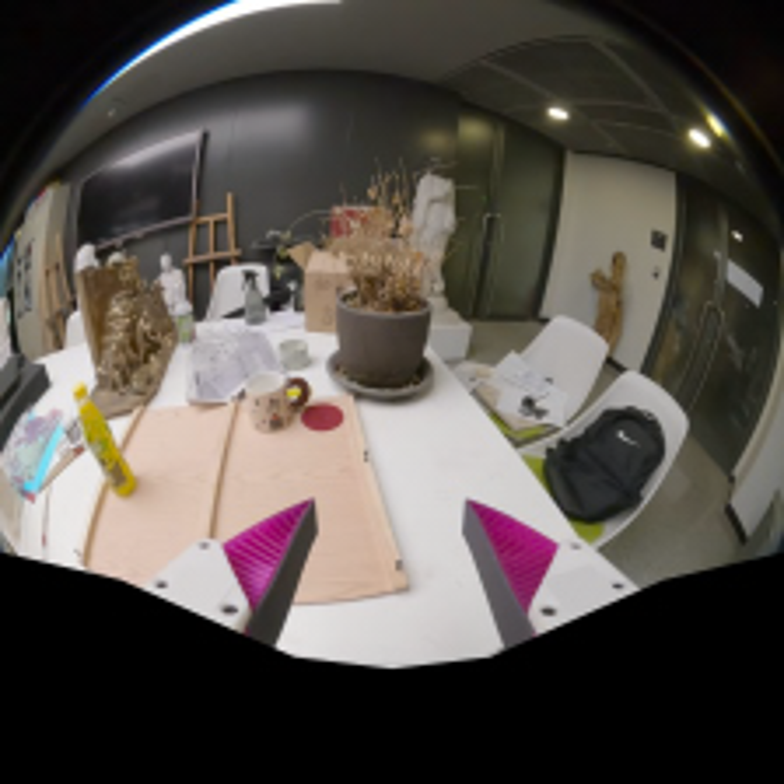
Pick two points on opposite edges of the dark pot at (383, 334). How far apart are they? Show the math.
True span ≈ 19.1 cm
Edge pixels: (338, 341), (421, 348)
Span in pixels = √((421 - 338)² + (348 - 341)²) = 83 px
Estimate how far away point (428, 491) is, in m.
0.50
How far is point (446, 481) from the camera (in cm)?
52.7
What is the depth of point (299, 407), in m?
0.65
